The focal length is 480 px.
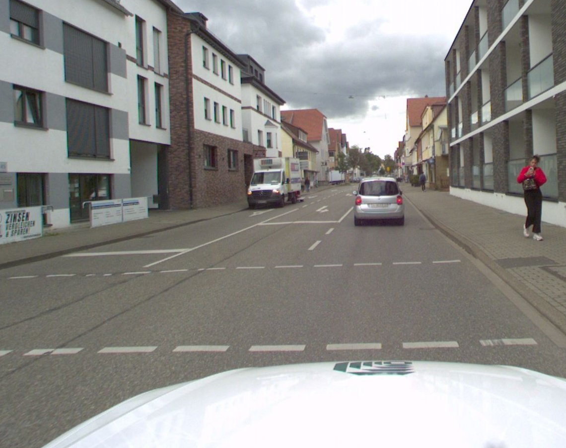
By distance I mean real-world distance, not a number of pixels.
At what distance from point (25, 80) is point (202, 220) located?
320 inches

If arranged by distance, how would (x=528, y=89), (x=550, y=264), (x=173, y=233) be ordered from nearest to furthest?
(x=550, y=264)
(x=528, y=89)
(x=173, y=233)

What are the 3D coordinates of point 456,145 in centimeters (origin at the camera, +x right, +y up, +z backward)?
(1180, 518, -3084)

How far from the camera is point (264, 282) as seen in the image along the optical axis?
24.1 feet

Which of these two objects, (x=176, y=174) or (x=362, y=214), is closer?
(x=362, y=214)

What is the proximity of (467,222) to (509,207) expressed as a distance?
3709 millimetres

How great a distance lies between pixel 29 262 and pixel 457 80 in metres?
24.6

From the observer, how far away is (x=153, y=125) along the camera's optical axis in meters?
25.4

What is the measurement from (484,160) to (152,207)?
1751 cm

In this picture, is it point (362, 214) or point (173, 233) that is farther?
point (173, 233)

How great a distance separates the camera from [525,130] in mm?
13645

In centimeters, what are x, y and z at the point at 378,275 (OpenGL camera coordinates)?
(150, -77, -733)

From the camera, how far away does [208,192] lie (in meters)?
29.0

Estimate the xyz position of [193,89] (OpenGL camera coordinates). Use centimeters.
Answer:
(-465, 730, -2704)

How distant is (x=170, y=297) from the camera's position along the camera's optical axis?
6.95m

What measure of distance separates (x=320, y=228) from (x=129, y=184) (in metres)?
11.6

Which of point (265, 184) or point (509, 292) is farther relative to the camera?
point (265, 184)

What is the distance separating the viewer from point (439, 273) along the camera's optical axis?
23.4ft

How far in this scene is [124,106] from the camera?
22.7m

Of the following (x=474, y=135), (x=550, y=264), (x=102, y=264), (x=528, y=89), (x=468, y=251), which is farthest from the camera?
(x=474, y=135)

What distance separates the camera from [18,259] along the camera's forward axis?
38.3 feet

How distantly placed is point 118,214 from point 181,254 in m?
9.81

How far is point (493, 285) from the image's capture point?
20.1ft
